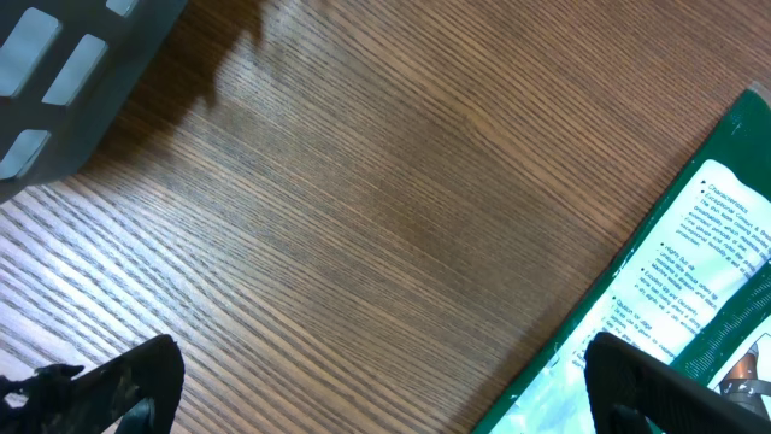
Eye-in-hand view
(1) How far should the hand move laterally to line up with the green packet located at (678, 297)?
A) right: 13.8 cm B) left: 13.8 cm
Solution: A
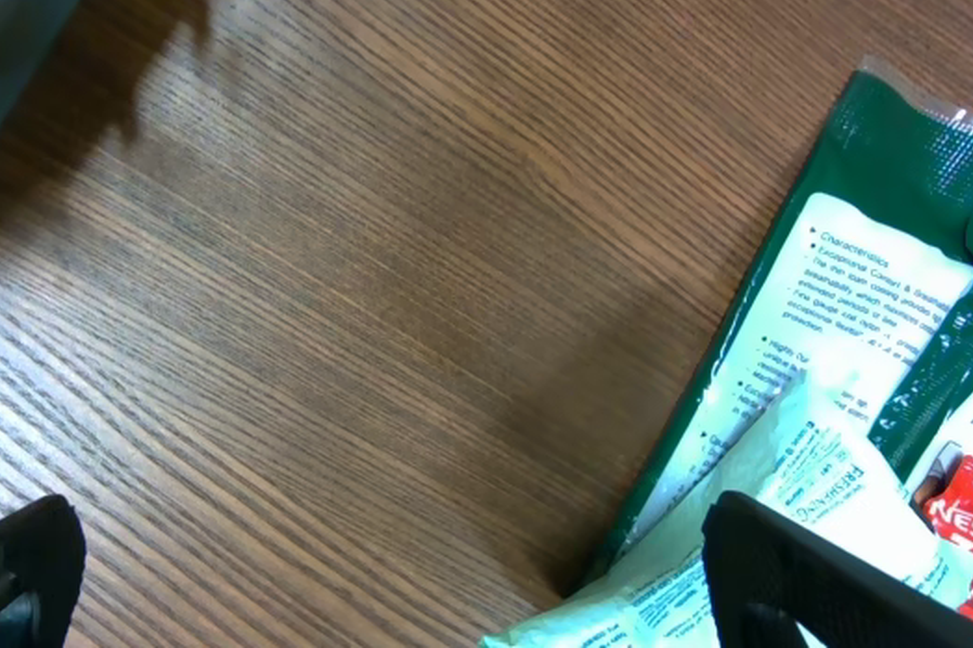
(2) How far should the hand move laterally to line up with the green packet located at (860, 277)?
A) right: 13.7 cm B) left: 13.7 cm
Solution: A
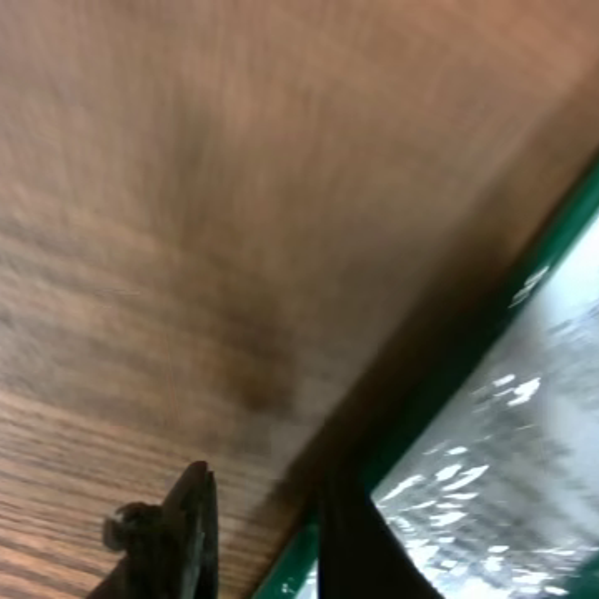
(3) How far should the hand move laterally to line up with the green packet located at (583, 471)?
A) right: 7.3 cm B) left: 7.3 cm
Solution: A
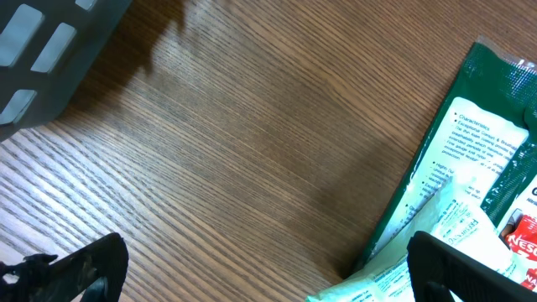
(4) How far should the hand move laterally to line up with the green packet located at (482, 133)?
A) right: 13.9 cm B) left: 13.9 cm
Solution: A
